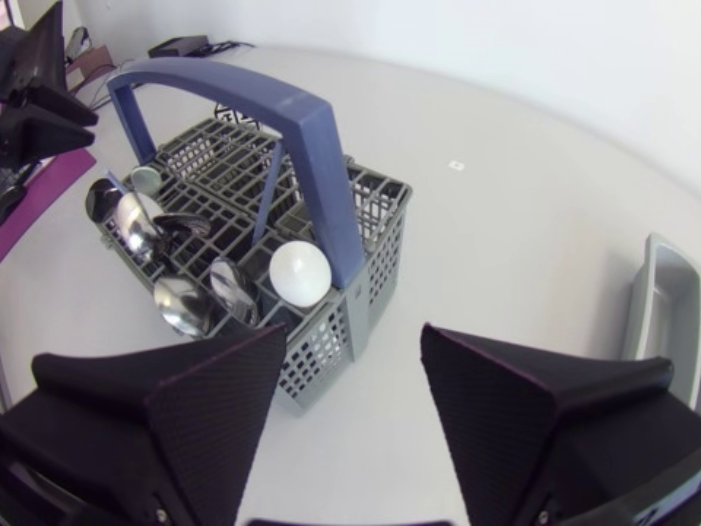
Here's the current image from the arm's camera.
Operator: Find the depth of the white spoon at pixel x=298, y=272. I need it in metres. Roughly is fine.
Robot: 0.14 m
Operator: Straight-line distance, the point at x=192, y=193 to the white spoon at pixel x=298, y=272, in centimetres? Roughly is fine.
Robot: 13 cm
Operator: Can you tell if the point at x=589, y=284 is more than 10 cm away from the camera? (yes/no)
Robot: Yes
